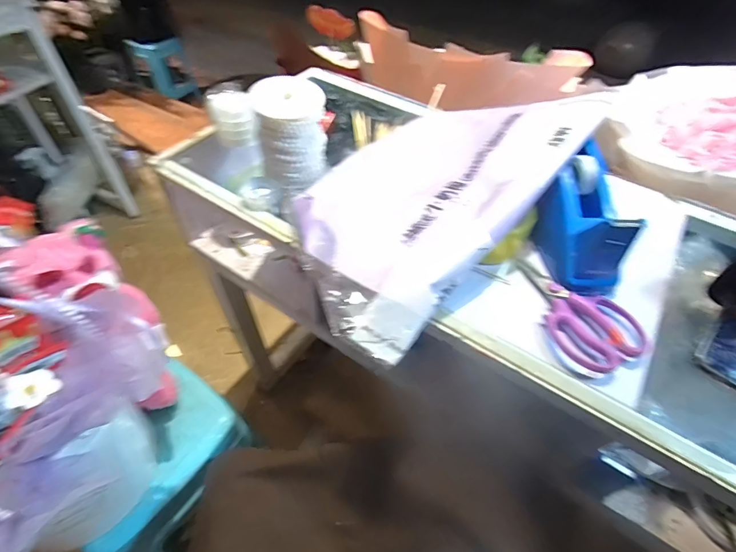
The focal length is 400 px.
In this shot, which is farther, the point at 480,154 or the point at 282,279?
the point at 282,279

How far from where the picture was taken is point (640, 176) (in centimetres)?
80.2

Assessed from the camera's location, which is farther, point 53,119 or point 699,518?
point 53,119

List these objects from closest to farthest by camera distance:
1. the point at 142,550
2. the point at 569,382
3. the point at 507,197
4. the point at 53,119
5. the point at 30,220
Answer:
the point at 569,382 < the point at 507,197 < the point at 30,220 < the point at 142,550 < the point at 53,119

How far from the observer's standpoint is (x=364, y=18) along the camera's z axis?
0.91 metres

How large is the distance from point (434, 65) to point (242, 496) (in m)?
0.84

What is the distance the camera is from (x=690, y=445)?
1.215 ft

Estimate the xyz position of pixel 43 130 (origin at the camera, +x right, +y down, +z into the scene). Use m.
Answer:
(-1.207, -0.541, 1.506)

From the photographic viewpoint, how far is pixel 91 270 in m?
0.49

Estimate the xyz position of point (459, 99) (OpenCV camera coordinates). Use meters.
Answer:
(0.201, -0.386, 0.886)

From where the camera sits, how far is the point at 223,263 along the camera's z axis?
2.328ft

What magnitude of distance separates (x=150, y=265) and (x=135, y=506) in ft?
3.85

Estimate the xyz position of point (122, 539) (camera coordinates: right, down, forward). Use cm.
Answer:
(-36.1, 38.6, 59.3)

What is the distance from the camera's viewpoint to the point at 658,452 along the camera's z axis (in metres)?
0.37

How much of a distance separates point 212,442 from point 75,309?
0.34 metres

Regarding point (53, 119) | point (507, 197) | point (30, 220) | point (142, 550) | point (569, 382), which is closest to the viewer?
point (569, 382)

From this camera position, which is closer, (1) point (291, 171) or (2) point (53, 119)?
(1) point (291, 171)

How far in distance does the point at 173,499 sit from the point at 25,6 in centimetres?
130.7

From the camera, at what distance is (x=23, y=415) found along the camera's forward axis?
37.3 cm

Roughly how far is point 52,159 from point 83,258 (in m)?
1.44

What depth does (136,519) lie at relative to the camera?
607mm

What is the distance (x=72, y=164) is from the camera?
5.312ft

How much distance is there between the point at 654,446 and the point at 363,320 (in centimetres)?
29.6
